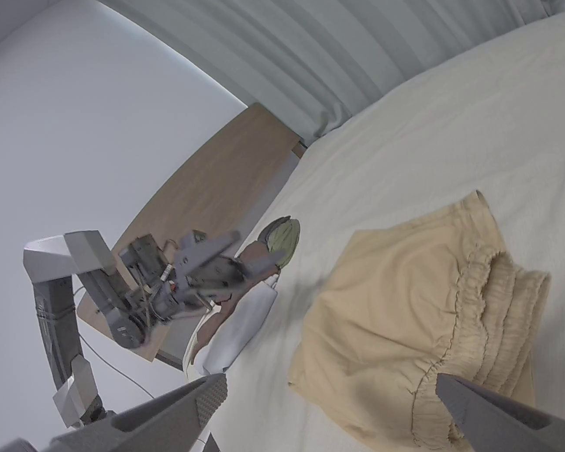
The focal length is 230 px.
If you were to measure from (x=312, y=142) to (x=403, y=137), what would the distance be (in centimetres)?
102.5

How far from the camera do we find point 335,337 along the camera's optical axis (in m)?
0.217

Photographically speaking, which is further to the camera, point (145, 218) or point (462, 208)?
point (145, 218)

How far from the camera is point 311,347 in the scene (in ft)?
0.726

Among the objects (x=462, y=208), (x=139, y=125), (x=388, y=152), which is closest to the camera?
(x=462, y=208)

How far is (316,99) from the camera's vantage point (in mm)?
1263

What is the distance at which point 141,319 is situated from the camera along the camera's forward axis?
296 millimetres

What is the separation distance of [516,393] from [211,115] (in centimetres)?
162.0

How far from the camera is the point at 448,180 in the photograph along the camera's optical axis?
0.278 meters

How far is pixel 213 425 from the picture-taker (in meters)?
0.363

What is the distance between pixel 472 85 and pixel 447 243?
0.529 m

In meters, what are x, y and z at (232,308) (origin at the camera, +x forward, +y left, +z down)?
(0.556, 0.132, 0.204)

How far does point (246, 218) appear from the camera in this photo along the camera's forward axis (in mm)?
1214

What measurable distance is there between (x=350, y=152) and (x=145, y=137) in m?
1.066

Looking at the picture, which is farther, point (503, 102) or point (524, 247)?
point (503, 102)

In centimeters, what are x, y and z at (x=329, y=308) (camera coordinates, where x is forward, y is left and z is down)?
(25.5, -5.5, 9.8)

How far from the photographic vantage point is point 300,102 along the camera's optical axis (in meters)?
1.296

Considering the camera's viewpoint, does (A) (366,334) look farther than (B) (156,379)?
No

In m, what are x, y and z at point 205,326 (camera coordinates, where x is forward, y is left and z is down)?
(0.617, 0.234, 0.283)

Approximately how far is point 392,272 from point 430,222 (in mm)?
90

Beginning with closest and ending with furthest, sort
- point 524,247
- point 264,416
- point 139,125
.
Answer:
1. point 524,247
2. point 264,416
3. point 139,125

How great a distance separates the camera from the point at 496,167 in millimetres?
214

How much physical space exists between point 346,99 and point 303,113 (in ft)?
0.896
